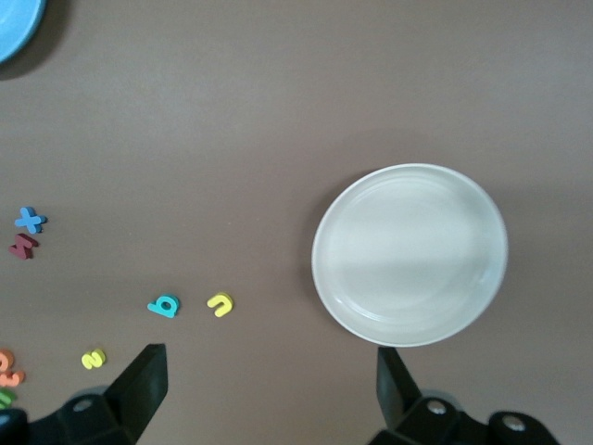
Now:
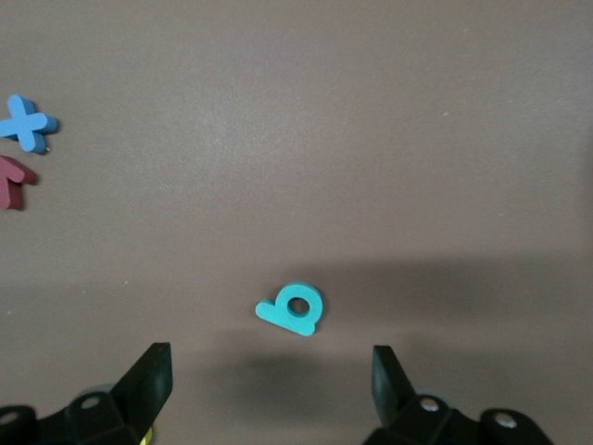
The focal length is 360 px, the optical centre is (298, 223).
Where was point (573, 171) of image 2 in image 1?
[285, 250]
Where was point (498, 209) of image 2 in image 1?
[254, 266]
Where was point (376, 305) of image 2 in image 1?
[202, 304]
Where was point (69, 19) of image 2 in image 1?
[47, 167]
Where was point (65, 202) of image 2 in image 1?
[53, 255]
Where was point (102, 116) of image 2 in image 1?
[68, 216]
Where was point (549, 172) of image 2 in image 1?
[275, 251]
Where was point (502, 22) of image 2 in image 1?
[253, 184]
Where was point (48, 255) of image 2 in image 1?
[47, 279]
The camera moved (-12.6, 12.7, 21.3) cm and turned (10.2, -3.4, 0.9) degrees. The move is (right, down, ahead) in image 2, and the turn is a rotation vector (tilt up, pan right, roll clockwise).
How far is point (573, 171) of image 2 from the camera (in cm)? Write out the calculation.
Same point in image 1: (285, 250)
Lens distortion: small
Corrected for the turn = (285, 250) rotated by (-10.2, 3.4, -0.9) degrees = (307, 316)
Shift in x = 307 − 573 = -266 px
Pixels from centre = 307 − 298 = 9 px
Depth = (focal length × move right − pixels from centre × move ahead) ÷ shift = (360 × (-12.6) − 9 × 21.3) ÷ (-266) = (-4536 − 191.7) ÷ (-266) = -4727.7 ÷ (-266) = 17.8 cm
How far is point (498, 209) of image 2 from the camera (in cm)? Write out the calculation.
Same point in image 1: (254, 266)
Lens distortion: small
Corrected for the turn = (254, 266) rotated by (-10.2, 3.4, -0.9) degrees = (276, 333)
Shift in x = 276 − 498 = -222 px
Pixels from centre = 276 − 298 = -22 px
Depth = (focal length × move right − pixels from centre × move ahead) ÷ shift = (360 × (-12.6) − (-22) × 21.3) ÷ (-222) = (-4536 − (-468.6)) ÷ (-222) = -4067.4 ÷ (-222) = 18.3 cm
